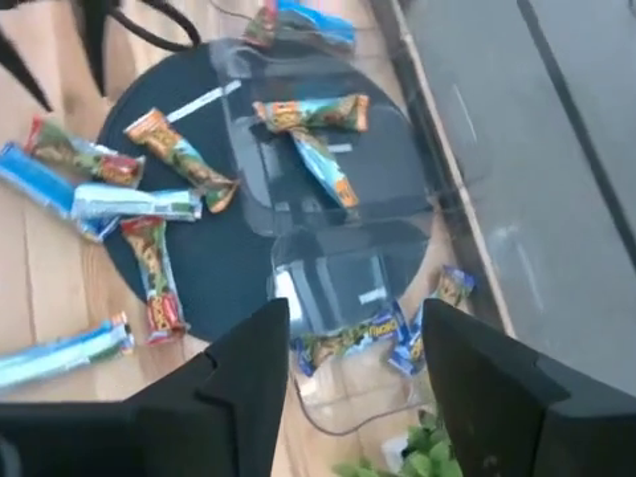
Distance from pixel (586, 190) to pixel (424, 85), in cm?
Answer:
Best guess: 153.1 centimeters.
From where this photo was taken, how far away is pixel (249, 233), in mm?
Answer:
459 millimeters or so.
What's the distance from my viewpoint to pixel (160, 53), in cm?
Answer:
Depth: 49.9 centimeters.
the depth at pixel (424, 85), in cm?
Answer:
Its depth is about 55.7 centimeters.
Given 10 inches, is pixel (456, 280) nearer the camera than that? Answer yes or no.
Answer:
No
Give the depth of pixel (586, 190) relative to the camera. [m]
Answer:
1.751 meters.
